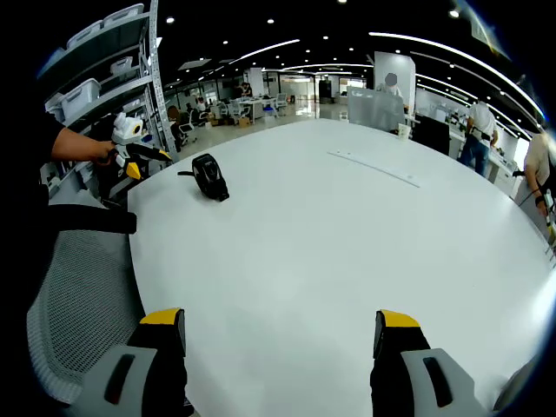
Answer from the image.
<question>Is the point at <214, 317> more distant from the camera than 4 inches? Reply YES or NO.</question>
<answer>YES.</answer>
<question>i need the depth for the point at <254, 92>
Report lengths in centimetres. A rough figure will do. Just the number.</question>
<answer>484</answer>
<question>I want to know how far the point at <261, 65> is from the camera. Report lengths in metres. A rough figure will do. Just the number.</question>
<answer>4.44</answer>
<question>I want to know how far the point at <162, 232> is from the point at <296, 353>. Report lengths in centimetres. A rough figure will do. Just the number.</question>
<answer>31</answer>
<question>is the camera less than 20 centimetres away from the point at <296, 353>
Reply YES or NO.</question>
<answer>YES.</answer>
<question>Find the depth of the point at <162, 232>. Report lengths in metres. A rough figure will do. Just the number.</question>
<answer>0.30</answer>
